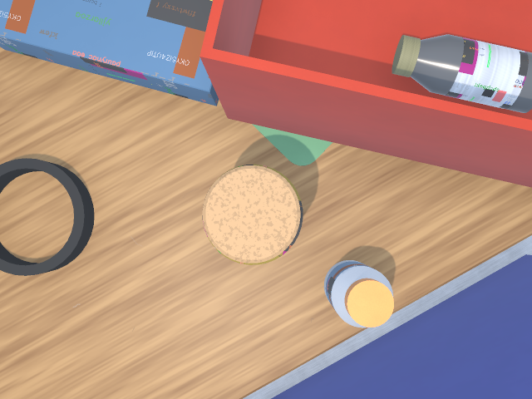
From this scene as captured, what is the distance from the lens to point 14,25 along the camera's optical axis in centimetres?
40.4

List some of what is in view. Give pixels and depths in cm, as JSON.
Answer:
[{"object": "bottle", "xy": [468, 70], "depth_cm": 40.1}, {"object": "jar", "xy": [253, 214], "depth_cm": 31.0}]

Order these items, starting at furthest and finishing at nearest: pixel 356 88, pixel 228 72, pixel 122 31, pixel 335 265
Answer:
pixel 335 265 > pixel 122 31 > pixel 228 72 > pixel 356 88

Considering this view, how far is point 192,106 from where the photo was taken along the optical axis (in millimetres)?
451

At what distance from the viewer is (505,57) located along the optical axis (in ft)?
1.317

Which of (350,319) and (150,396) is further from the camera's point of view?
(150,396)

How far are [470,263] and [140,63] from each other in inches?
11.97

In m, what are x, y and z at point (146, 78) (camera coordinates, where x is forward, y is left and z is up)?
(0.413, 0.091, 0.092)

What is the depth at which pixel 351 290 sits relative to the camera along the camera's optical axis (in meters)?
0.349

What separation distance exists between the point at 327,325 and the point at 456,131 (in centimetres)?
20.1

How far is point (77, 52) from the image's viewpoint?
402 millimetres

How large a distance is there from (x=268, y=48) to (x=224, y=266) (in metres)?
0.183

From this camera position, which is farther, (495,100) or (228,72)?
(495,100)

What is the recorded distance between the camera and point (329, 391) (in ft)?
3.316

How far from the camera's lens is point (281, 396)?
3.723 feet

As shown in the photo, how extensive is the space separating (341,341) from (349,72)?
22.0 centimetres

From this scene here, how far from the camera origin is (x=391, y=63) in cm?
44.6

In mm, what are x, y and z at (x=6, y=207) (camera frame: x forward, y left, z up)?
(450, 215, -7)
